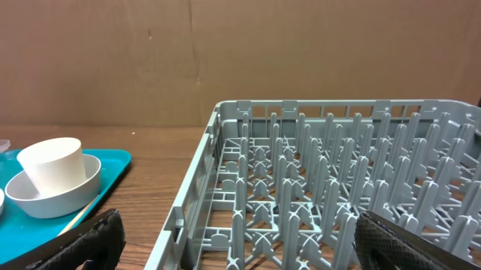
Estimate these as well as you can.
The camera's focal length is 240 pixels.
Should a person facing the camera turn right to look at the dish rack at pixel column 370, row 139?
No

If someone blew on the dish rack at pixel column 370, row 139 from the side facing away from the middle of the photo, which way would it drift in the image, left or right?
Left

To separate the cup at pixel column 50, row 160 from the gripper, is it good advice to move the cup at pixel column 50, row 160 toward the camera image's right?
No

